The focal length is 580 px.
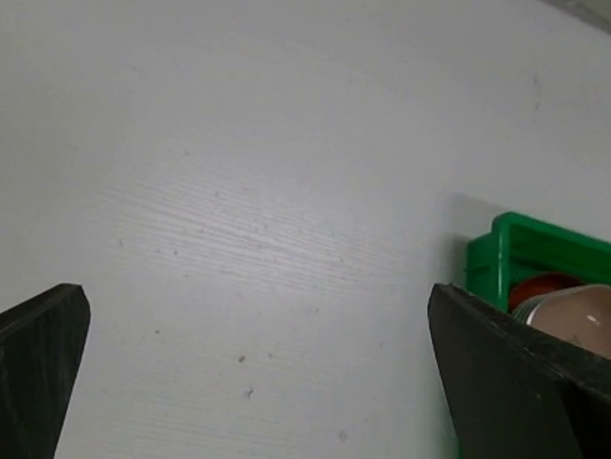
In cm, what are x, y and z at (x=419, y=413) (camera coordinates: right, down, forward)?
(10.0, 16.2, 51.3)

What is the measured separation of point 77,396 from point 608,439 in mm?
390

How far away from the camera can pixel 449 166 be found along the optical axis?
59.3 cm

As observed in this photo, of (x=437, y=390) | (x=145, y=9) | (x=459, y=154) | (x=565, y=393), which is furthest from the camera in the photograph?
(x=459, y=154)

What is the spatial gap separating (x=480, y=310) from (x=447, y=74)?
1.786 feet

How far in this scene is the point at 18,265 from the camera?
1.307 ft

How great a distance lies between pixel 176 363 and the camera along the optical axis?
0.431 m

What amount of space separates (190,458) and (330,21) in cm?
41.6

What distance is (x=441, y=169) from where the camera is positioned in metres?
0.588

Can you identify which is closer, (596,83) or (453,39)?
(453,39)

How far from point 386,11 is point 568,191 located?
28.6cm

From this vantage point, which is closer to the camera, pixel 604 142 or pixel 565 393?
pixel 565 393

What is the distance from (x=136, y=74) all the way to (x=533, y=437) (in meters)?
0.445

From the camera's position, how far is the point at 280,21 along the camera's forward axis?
544 mm

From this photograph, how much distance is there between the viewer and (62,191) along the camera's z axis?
423 millimetres

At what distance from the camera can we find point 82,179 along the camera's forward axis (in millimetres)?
431

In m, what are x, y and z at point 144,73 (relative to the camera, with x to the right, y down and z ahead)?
(-0.134, -0.129, 0.473)

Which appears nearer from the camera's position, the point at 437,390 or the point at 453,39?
the point at 437,390

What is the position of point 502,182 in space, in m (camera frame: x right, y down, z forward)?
(0.207, -0.049, 0.620)

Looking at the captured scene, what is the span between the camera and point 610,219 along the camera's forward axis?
2.237 ft

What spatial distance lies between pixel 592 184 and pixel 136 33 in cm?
52.7

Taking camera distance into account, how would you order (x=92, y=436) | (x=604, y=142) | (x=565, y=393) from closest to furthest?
1. (x=565, y=393)
2. (x=92, y=436)
3. (x=604, y=142)

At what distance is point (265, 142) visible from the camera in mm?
507
